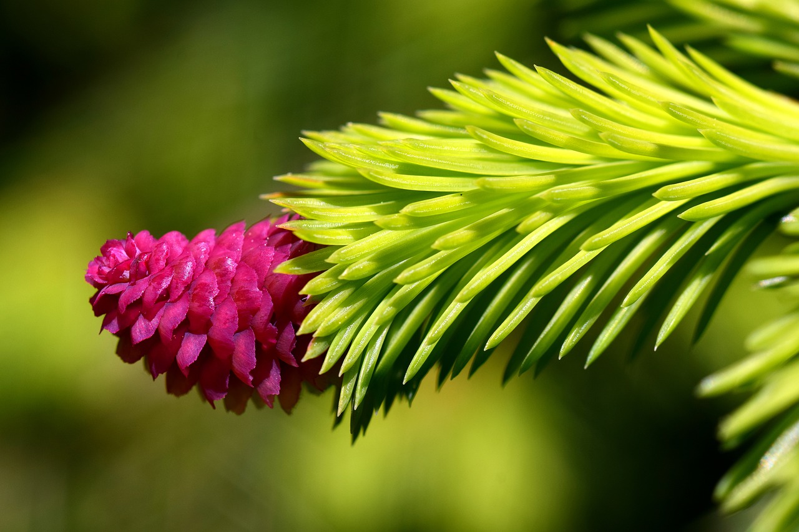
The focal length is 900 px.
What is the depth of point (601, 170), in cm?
6.9
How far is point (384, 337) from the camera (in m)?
0.072
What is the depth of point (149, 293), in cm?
6.8
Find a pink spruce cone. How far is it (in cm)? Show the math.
Position in the image: (210, 312)
Opposite edges: (90, 262), (333, 377)
Size in the image = √((333 − 90)² + (377 − 262)²) = 269 px
Real size ≈ 2.1 cm
Depth = focal length × real size ÷ size in the image = 900 × 2.1 ÷ 269 = 7.0 cm
